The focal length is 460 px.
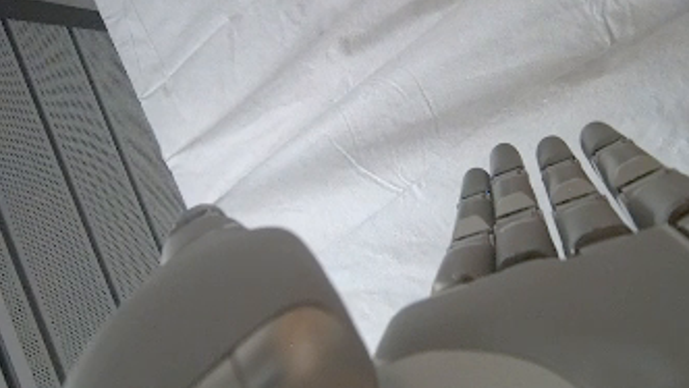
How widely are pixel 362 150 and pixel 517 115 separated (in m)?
0.232

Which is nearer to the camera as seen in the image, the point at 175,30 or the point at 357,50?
the point at 357,50

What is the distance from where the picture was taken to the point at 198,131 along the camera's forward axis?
32.43 inches

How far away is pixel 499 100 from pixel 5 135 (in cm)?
138.4

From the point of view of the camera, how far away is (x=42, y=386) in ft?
4.043

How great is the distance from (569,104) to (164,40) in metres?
0.672

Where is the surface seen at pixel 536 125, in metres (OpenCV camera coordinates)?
(0.244, -0.080, 0.552)

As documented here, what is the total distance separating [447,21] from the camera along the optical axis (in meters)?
0.600

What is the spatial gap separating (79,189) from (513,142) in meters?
1.363

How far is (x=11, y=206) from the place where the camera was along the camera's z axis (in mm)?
1330

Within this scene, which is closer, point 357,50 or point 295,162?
point 357,50

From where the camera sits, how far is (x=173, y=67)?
82.5 cm

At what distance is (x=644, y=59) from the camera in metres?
0.489

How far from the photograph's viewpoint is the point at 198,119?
819 millimetres

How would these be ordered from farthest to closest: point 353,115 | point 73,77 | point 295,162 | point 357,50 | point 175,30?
point 73,77 → point 175,30 → point 295,162 → point 353,115 → point 357,50

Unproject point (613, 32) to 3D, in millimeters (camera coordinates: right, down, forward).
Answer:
(339, -187, 529)

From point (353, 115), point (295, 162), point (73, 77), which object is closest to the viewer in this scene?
point (353, 115)

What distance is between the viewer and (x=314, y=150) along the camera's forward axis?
2.373 feet

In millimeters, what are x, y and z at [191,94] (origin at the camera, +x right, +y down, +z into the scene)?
(-257, -161, 815)

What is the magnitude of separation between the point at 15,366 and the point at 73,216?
39.1 centimetres

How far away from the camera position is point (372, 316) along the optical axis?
0.722 metres

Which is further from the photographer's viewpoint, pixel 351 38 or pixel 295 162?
pixel 295 162

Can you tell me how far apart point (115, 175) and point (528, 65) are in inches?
55.81
